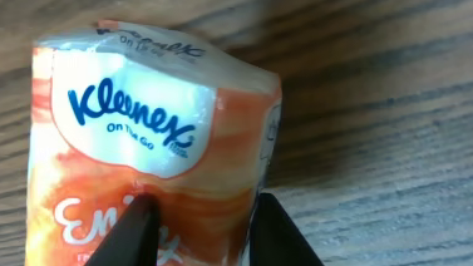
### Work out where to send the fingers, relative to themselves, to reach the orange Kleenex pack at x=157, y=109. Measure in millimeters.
7 to the left, 30 up, 1 back

